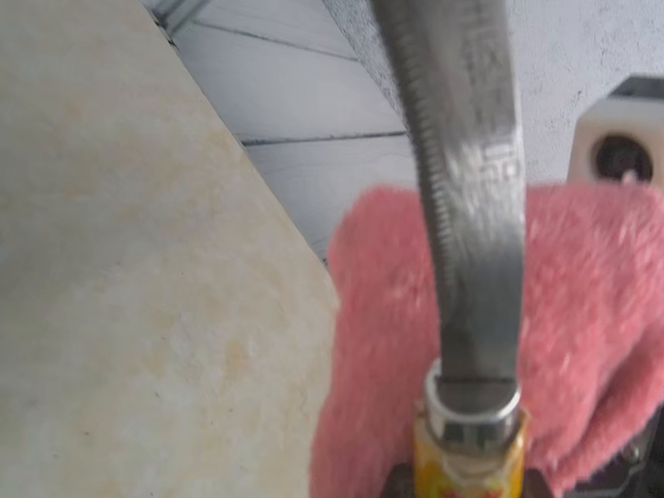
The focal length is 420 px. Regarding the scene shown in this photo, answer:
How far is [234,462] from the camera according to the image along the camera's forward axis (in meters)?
0.406

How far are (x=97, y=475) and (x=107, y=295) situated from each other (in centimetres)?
13.0

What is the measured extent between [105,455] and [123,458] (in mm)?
11

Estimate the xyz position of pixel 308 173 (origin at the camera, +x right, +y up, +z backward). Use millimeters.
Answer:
(-29, 115, -718)

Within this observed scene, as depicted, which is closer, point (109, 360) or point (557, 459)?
point (557, 459)

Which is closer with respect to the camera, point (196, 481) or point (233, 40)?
point (196, 481)

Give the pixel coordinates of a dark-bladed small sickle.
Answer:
(478, 245)

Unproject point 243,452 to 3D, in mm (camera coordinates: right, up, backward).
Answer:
(-71, -171, -418)

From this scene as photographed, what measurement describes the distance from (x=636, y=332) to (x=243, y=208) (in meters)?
0.559

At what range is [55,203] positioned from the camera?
16.40 inches

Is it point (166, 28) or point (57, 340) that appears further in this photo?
point (166, 28)

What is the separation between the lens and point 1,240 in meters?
0.371

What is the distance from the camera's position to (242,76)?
0.719m

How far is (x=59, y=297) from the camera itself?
0.378 meters

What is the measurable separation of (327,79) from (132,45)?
9.55 inches

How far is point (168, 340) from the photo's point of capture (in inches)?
16.71

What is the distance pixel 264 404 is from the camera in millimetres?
464

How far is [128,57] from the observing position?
0.588m
